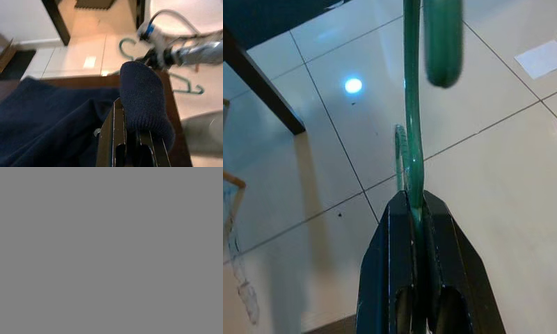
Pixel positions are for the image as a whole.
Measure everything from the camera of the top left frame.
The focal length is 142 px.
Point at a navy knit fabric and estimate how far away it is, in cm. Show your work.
Location: (143, 93)
Edge pixels: (124, 112), (165, 102)
Size in the image = √((165 - 124)² + (112 - 102)²) = 42 px
Physical size ≈ 2.4 cm
Distance from the camera = focal length × physical size / size in the image = 142 × 2.4 / 42 = 8.1 cm
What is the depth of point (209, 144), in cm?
35.4
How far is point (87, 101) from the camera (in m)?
0.214
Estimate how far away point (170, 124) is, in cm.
7.2
